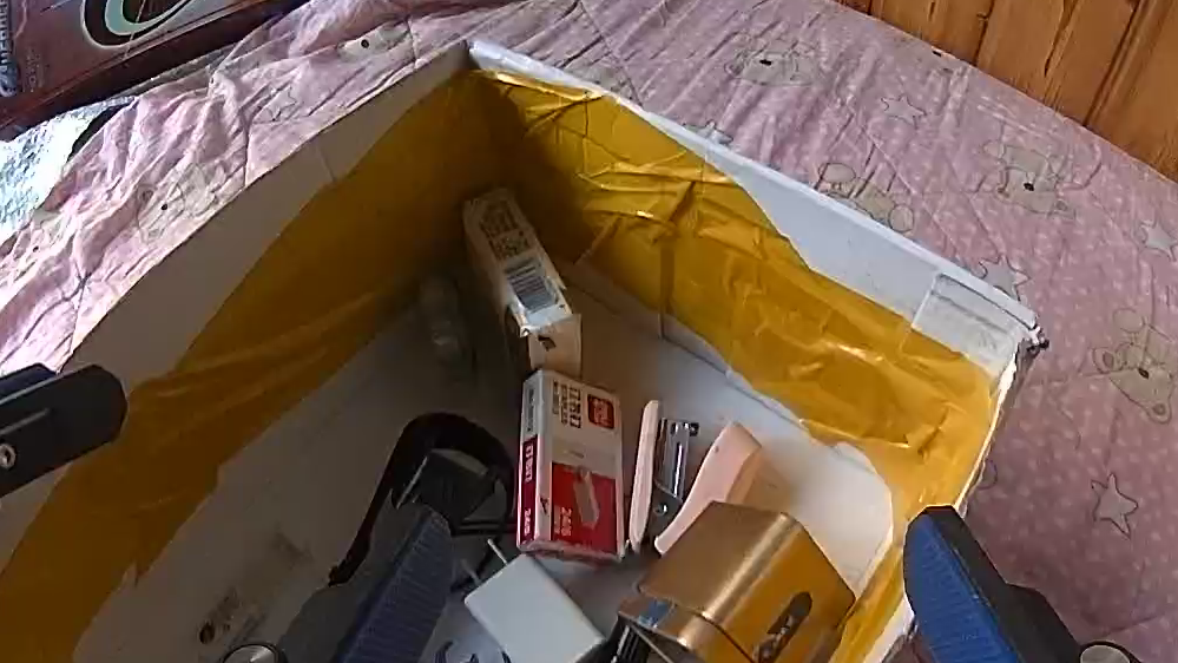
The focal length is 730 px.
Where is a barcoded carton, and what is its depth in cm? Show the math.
Location: (522, 277)
Endpoints: (491, 304), (555, 268)
Size in pixels = √((555 - 491)² + (304 - 268)²) = 73 px
Real size ≈ 2.8 cm
Depth = focal length · real size / size in pixels = 730 · 2.8 / 73 = 28.0 cm
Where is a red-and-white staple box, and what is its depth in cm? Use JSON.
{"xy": [567, 465], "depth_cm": 25.4}
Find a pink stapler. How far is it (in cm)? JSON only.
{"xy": [705, 483], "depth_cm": 25.4}
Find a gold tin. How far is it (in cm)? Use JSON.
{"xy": [750, 602], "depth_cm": 19.9}
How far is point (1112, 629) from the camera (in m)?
0.242
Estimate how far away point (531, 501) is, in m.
0.241
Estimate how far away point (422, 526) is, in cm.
10.6
